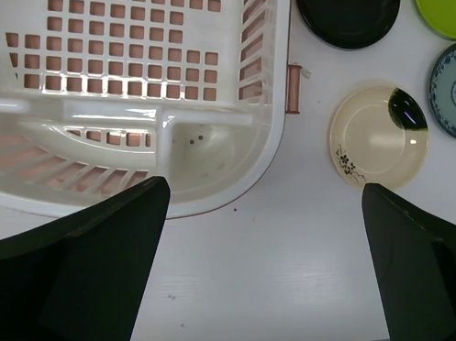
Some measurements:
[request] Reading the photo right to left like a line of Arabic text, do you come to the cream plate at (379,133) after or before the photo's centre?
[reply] before
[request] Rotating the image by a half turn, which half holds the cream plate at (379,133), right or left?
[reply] left
